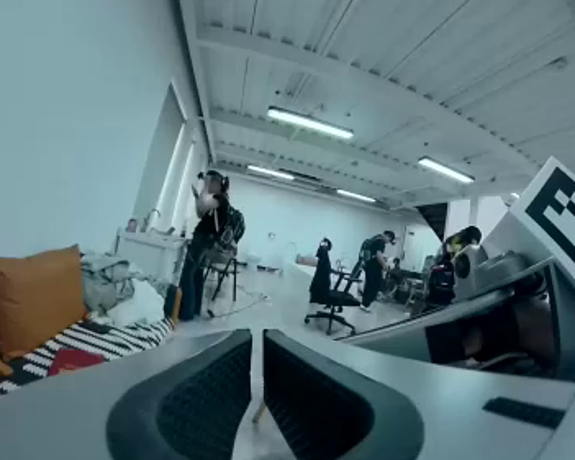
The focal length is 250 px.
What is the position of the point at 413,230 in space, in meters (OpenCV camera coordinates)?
(2.528, 0.023, 4.784)

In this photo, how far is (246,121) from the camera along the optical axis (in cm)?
368.1

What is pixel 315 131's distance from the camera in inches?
152.53

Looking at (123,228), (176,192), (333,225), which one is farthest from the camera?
(333,225)

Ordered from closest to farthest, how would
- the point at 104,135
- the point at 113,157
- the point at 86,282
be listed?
1. the point at 86,282
2. the point at 104,135
3. the point at 113,157

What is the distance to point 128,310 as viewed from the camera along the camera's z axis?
111.5cm

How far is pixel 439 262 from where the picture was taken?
6.394ft

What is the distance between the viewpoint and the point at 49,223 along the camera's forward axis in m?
0.915

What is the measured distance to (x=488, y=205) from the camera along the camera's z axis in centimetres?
398.5

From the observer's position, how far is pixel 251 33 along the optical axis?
6.488 ft

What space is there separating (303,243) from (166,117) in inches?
118.28

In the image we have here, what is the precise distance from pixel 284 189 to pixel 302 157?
2.114ft

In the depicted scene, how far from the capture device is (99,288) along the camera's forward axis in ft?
3.588

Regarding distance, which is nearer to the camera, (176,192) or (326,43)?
(326,43)

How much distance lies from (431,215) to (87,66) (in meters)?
5.436

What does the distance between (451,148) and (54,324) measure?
15.184 ft

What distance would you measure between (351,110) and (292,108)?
0.822 meters

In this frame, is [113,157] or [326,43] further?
[326,43]

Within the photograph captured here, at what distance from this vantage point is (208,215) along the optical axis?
2.326 m

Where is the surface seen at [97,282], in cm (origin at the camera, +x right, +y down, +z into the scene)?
(-101.7, 30.4, 111.3)

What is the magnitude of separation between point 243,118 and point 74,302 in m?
3.504

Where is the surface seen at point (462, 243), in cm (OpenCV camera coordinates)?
(148.2, 12.7, 191.3)

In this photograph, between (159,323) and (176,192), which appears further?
(176,192)
